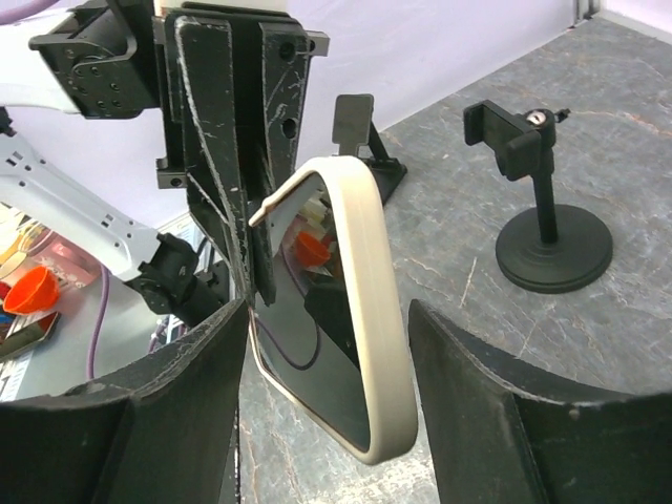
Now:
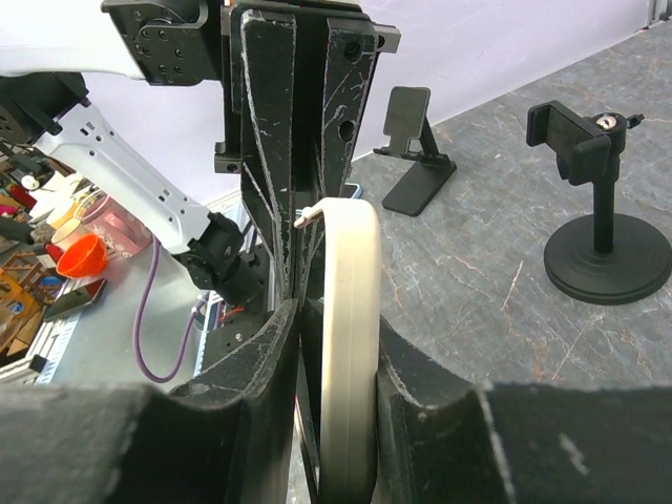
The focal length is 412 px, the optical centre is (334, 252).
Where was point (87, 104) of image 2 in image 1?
[12, 134]
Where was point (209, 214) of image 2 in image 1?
[158, 236]
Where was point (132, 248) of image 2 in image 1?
[86, 277]
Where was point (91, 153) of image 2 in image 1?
[21, 184]
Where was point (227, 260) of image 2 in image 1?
[183, 281]
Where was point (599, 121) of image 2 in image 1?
[529, 117]
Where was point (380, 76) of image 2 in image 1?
[326, 85]
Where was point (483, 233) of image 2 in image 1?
[437, 233]
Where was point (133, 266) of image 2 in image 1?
[88, 295]
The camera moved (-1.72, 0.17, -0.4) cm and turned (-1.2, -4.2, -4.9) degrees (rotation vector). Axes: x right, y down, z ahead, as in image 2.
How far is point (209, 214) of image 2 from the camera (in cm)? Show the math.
Same point in image 1: (158, 236)
Lens distortion: small
With the camera's turn undone = (158, 236) rotated by (1.2, 4.2, 4.9) degrees = (195, 215)
Disparity in x = 195 - 209 = -14 px
Pixels from centre = 195 - 334 = -139 px
Depth = (focal length * move right - pixels from centre * move ahead) / disparity = (412 * (-1.72) - (-139) * (-0.4)) / (-14) = (-708.64 - 55.6) / (-14) = -764.24 / (-14) = 54.6 cm
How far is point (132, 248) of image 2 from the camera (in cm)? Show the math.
Same point in image 1: (86, 277)
Lens distortion: small
With the camera's turn undone = (86, 277) rotated by (1.2, 4.2, 4.9) degrees = (125, 248)
Disparity in x = 125 - 132 = -7 px, too small to triangulate
Depth by eye: about 88.3 cm
